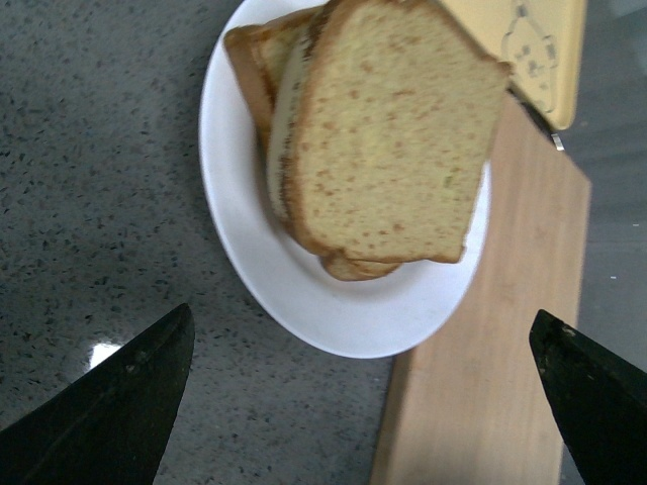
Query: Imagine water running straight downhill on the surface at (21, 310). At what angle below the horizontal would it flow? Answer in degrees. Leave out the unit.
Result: 0
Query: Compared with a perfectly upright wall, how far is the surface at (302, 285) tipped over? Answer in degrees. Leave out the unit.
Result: 60
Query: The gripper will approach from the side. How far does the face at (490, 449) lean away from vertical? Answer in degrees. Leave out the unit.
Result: 89
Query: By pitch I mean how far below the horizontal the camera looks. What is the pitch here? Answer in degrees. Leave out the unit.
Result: 52
